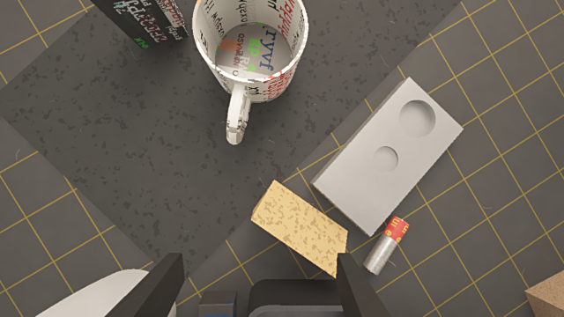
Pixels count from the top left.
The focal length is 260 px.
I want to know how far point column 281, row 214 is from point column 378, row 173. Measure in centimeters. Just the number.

9

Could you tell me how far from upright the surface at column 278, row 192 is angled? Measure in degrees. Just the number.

38

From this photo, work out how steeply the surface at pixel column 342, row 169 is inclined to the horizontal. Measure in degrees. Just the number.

0

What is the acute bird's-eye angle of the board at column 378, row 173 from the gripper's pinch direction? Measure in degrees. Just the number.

47

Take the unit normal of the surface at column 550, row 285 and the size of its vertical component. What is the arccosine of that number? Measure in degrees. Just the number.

90

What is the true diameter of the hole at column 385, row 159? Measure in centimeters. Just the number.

2

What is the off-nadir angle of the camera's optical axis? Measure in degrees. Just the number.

4

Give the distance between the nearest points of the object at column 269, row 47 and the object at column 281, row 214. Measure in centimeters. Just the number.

5

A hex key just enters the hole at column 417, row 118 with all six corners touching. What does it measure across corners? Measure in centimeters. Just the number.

3

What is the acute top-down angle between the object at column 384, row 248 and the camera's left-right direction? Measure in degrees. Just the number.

56

